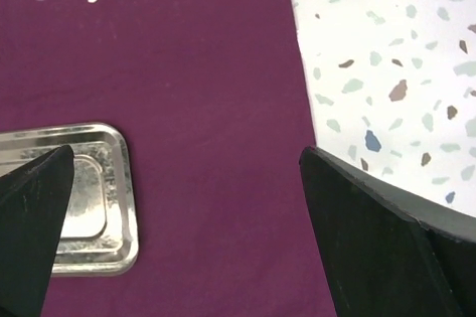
the tray at (98, 244) distance to camera: 430 millimetres.
fingertip plane to the maroon cloth at (185, 59): 217 millimetres.
